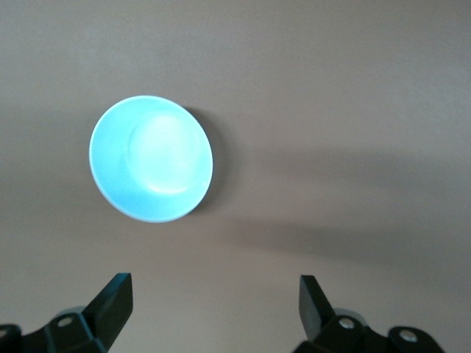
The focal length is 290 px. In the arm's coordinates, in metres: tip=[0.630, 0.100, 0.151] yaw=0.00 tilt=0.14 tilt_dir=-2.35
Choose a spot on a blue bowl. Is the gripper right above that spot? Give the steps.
Blue bowl: at (151, 156)
Going straight down, the gripper lands at: (240, 202)
Gap right in the image: about -0.095 m
Gap up in the image: about 0.051 m
Image right, in the arm's axes = (cos(yaw), sin(yaw)) = (cos(0.00), sin(0.00)) = (1.000, 0.000)
Image up, in the arm's axes = (-sin(yaw), cos(yaw)) = (0.000, 1.000)
Move = gap right * image right + gap up * image up = -0.095 * (1.000, 0.000) + 0.051 * (0.000, 1.000) = (-0.095, 0.051) m
Goal = tip + move = (0.630, 0.100) + (-0.095, 0.051) = (0.535, 0.151) m
Distance to move = sqrt((-0.095)^2 + 0.051^2) = 0.108 m
Lined up (within 0.02 m)? 0.108 >= 0.02, so no
